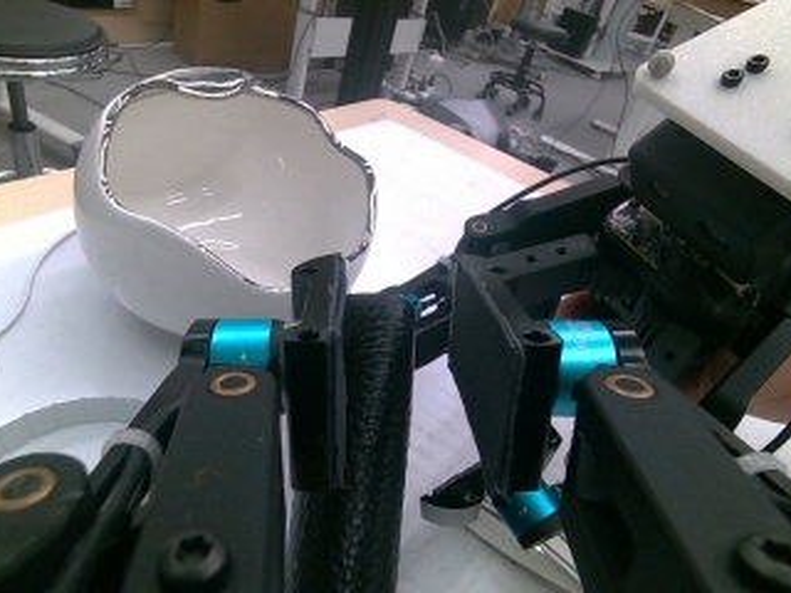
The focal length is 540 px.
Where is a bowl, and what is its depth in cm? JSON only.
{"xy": [226, 191], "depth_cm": 30.0}
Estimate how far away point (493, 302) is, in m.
0.092
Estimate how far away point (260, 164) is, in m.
0.296
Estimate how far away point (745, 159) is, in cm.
11.7
